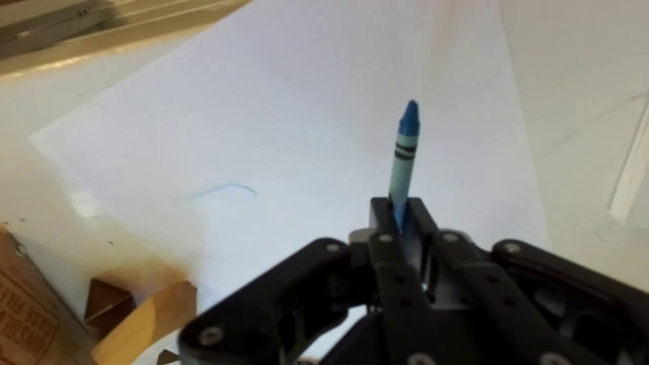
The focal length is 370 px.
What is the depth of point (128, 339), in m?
0.215
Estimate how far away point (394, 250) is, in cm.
12.0
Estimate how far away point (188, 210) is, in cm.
20.6
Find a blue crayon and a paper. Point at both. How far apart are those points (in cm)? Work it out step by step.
Blue crayon: at (408, 123), depth ≈ 13.4 cm
Paper: at (230, 150), depth ≈ 18.6 cm
Difference across the image ≈ 7.8 cm
Depth difference = 18.6 − 13.4 = 5.2 cm
Distance = √(difference across the image² + depth difference²) = √(7.8² + 5.2²) = 9.4 cm
